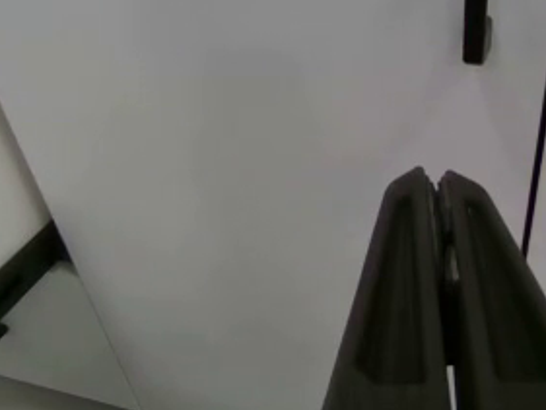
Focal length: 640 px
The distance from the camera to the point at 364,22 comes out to 324 millimetres.
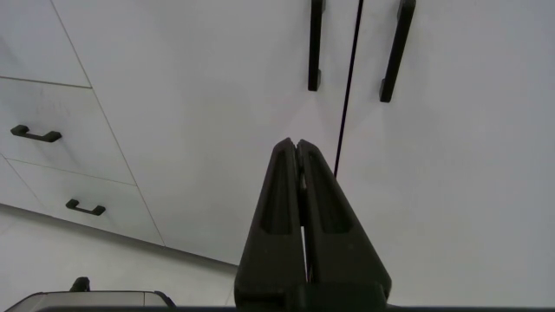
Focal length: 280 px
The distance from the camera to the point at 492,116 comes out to 276 millimetres.
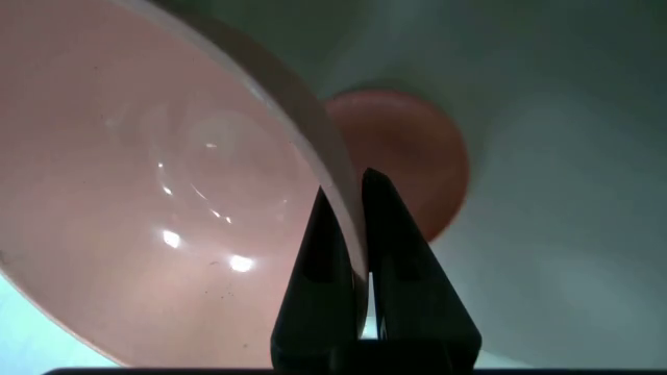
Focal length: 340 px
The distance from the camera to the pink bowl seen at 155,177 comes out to 152 millimetres.
